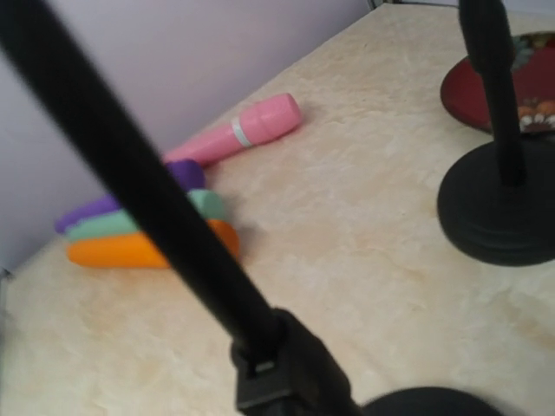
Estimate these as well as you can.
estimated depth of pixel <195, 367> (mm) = 305
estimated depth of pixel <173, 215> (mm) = 76
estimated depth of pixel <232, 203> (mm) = 436
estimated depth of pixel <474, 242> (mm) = 263
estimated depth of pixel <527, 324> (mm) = 220
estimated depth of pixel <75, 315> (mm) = 419
